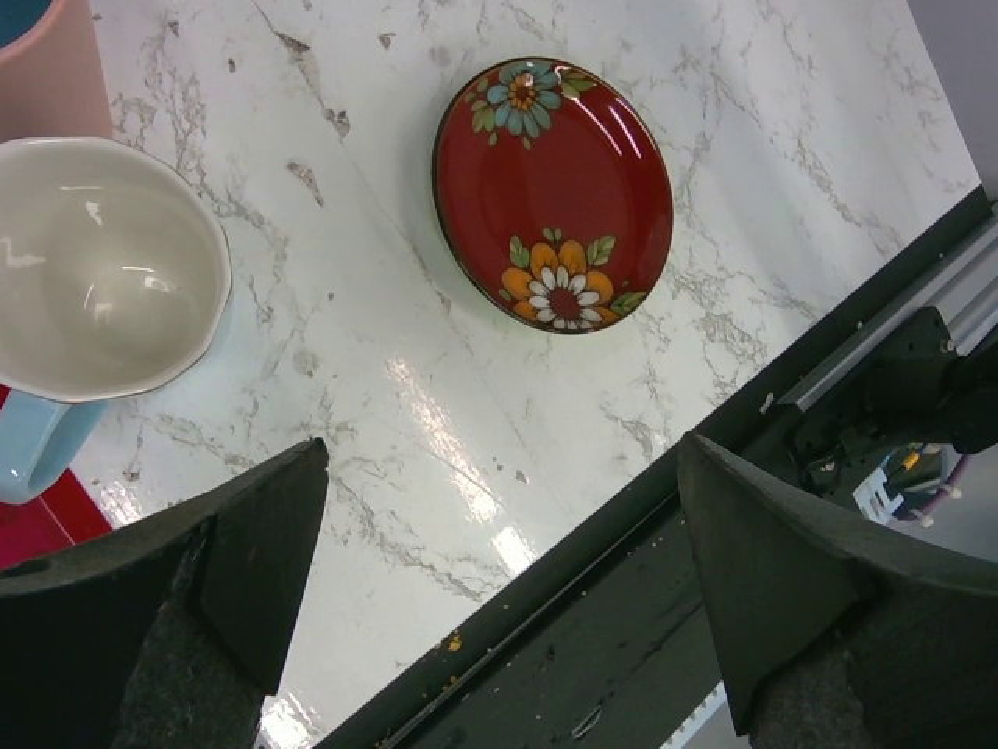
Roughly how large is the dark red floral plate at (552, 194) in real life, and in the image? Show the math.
Real size ≈ 15.6 cm
Edge pixels: (478, 77), (626, 314)
Apparent size = √((626 − 478)² + (314 − 77)²) = 279 px
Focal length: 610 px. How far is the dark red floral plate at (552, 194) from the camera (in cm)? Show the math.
Depth = focal length × real size ÷ apparent size = 610 × 15.6 ÷ 279 = 34.1 cm
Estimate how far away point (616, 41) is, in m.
0.40
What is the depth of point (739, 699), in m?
0.11
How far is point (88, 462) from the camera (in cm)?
27.6
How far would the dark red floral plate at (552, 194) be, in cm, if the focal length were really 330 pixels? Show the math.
Depth = focal length × real size ÷ apparent size = 330 × 15.6 ÷ 279 = 18.5 cm
